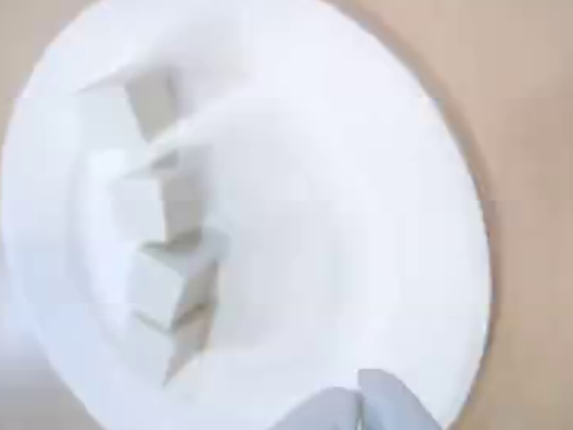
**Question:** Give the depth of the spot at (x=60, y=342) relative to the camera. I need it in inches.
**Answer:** About 11.4 inches.

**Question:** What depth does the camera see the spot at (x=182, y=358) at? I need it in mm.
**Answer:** The depth is 254 millimeters.

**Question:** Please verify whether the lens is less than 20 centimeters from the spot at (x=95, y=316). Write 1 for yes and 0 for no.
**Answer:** 0

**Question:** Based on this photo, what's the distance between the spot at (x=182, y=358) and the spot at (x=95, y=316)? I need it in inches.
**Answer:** 1.6 inches

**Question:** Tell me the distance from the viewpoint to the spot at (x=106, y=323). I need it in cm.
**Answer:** Roughly 27.6 centimeters from the viewpoint.

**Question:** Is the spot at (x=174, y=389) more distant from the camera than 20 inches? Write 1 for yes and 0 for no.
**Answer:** 0

